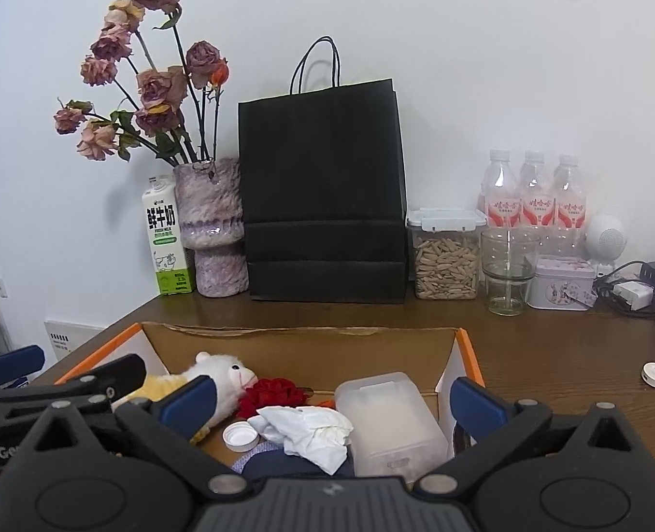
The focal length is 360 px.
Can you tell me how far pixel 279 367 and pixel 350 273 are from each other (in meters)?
0.240

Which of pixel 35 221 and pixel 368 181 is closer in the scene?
pixel 368 181

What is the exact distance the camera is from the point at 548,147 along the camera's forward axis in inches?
19.82

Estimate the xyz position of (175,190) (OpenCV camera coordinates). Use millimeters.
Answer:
(-282, -143, 618)

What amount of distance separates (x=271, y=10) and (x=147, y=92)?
30.1 cm

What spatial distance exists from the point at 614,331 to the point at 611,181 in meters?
0.295

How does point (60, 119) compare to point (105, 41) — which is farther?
point (60, 119)

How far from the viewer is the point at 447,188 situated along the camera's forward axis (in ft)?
1.895

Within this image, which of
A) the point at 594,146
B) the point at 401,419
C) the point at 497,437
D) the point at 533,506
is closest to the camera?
the point at 533,506

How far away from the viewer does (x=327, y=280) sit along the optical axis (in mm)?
552

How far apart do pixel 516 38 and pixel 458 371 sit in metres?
0.564

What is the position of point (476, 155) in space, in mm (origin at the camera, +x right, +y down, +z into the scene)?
(246, -190, 548)

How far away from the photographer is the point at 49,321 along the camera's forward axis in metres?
1.003

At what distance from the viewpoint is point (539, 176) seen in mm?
504

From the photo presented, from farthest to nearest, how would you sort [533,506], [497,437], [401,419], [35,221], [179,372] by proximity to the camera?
1. [35,221]
2. [179,372]
3. [401,419]
4. [497,437]
5. [533,506]

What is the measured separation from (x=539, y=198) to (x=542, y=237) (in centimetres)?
6.3

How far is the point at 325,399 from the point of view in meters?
0.315

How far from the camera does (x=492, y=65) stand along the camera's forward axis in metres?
0.491

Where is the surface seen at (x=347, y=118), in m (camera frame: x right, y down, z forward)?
(0.027, -0.211, 0.483)

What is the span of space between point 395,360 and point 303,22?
0.592 metres

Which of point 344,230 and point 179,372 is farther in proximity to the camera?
point 344,230

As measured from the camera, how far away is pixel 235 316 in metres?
0.543

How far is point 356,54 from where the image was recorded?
547 mm
